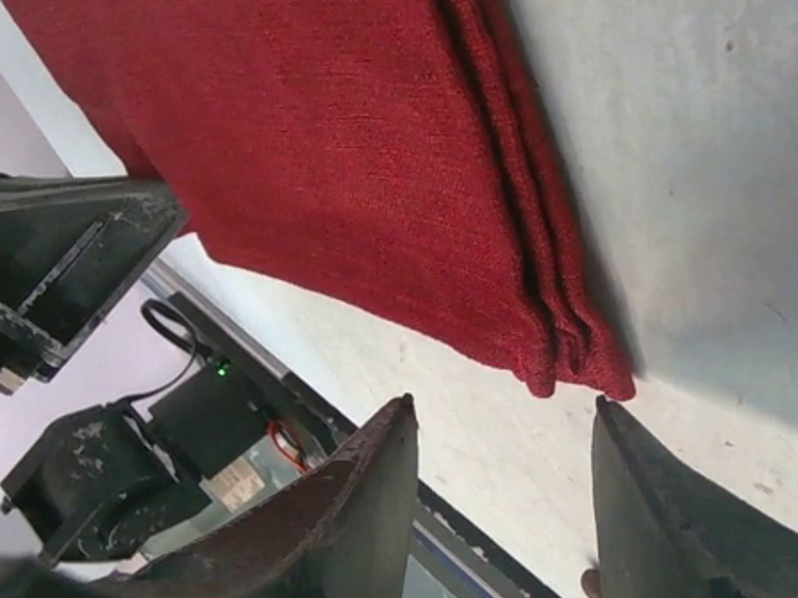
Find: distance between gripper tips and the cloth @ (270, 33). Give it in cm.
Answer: Approx. 9.3 cm
